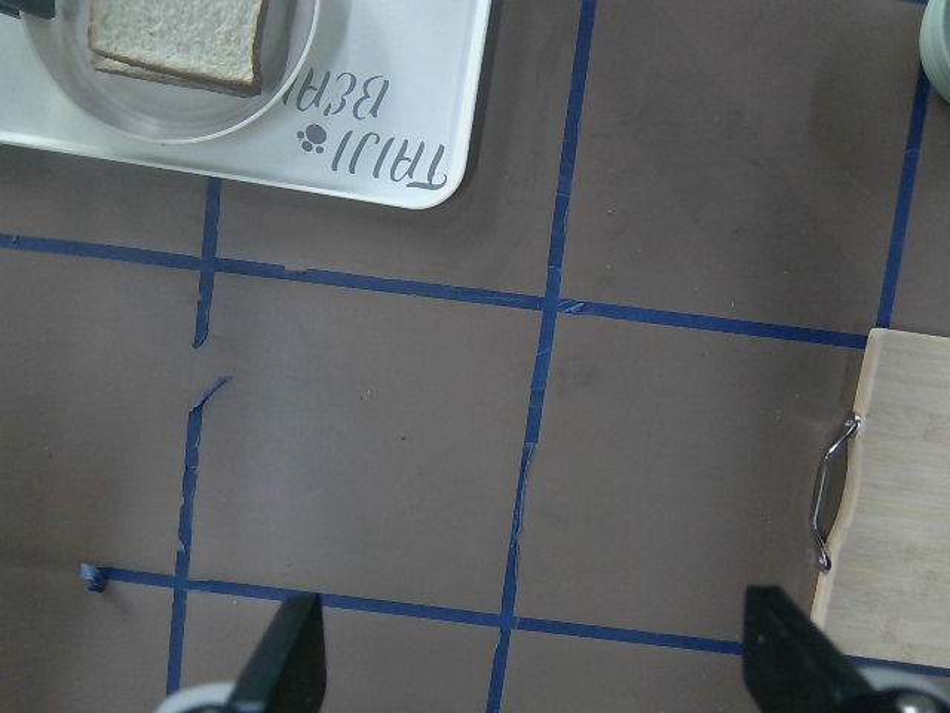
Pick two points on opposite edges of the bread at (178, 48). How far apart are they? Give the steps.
Physical size ≈ 10.7 cm
Opposite edges: (89, 48), (259, 48)
Size in the image = 259 - 89 = 170 px
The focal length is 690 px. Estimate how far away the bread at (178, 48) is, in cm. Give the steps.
Distance from the camera = focal length × physical size / size in the image = 690 × 10.7 / 170 = 43.4 cm
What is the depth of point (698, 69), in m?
0.473
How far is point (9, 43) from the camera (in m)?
0.473
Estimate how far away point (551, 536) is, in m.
0.509
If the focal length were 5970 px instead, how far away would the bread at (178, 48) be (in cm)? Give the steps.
Distance from the camera = focal length × physical size / size in the image = 5970 × 10.7 / 170 = 375.8 cm
